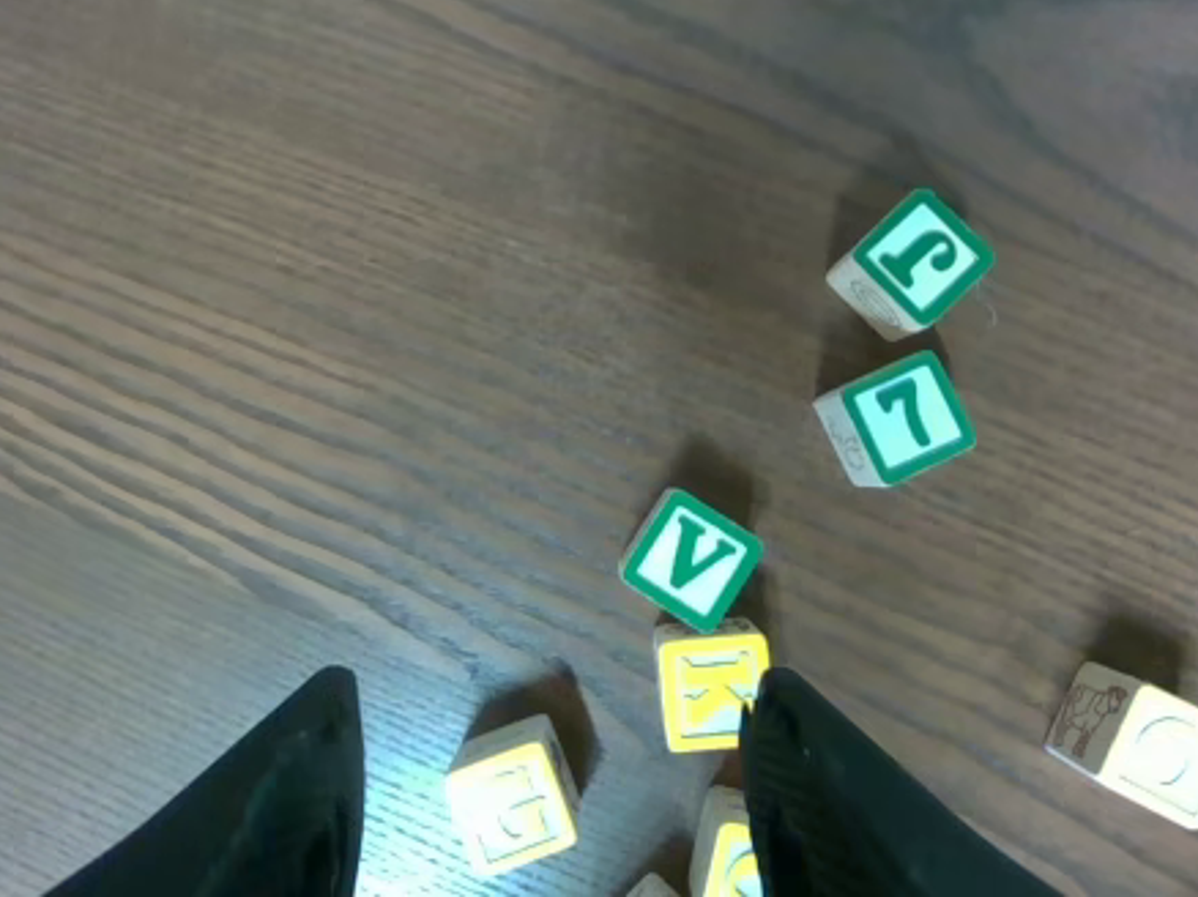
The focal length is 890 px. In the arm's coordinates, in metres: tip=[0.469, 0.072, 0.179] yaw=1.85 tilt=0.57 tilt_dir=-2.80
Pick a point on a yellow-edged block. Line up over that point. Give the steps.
Yellow-edged block: pixel (712, 665)
Where the gripper would land: (564, 580)
Offset right in the image ≈ 0.042 m
Offset up in the image ≈ -0.020 m
Image right, in the arm's axes = (cos(yaw), sin(yaw)) = (cos(1.85), sin(1.85)) = (-0.276, 0.961)
Image up, in the arm's axes = (-sin(yaw), cos(yaw)) = (-0.961, -0.276)
Move = offset right × image right + offset up × image up = 0.042 × (-0.276, 0.961) + (-0.020) × (-0.961, -0.276) = (0.008, 0.046) m
Goal = tip + move = (0.469, 0.072) + (0.008, 0.046) = (0.477, 0.118) m
Length of the move = √(0.008² + 0.046²) = 0.047 m
Lined up before moving (within 0.02 m)? 0.047 ≥ 0.02, so no
